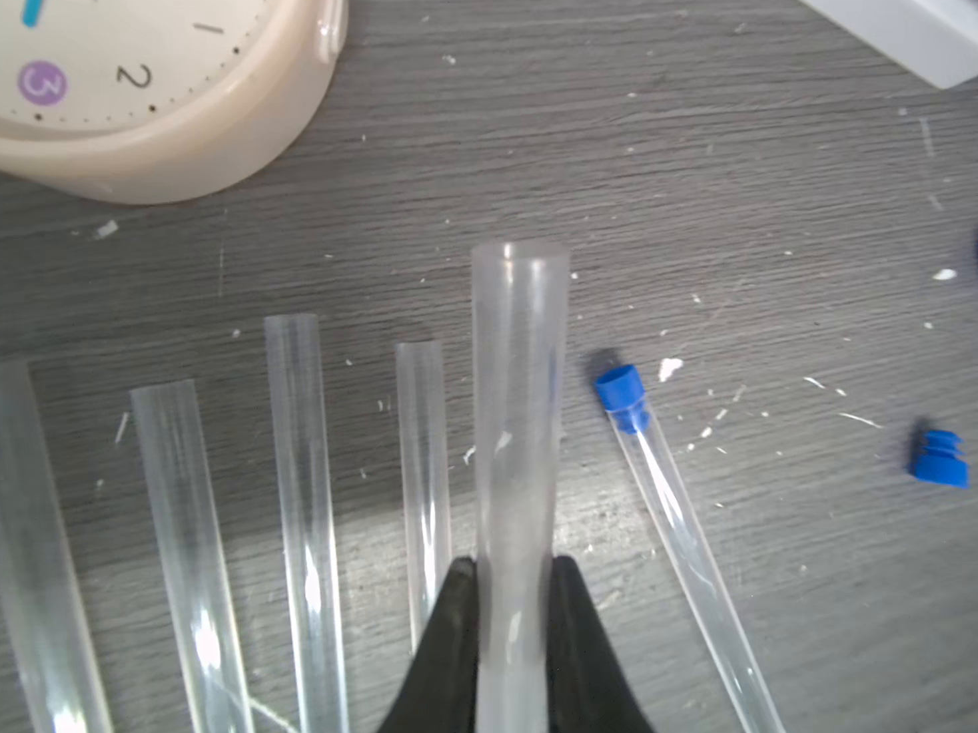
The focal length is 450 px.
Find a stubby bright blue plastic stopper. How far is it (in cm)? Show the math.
Position in the image: (619, 387)
Opposite edges: (613, 369), (636, 431)
Span in the image = √((636 - 613)² + (431 - 369)²) = 66 px
Real span ≈ 2.2 cm
Distance = focal length · real span / span in the image = 450 · 2.2 / 66 = 15.0 cm
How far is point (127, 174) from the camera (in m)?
0.116
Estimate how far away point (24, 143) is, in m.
0.102
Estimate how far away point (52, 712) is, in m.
0.134
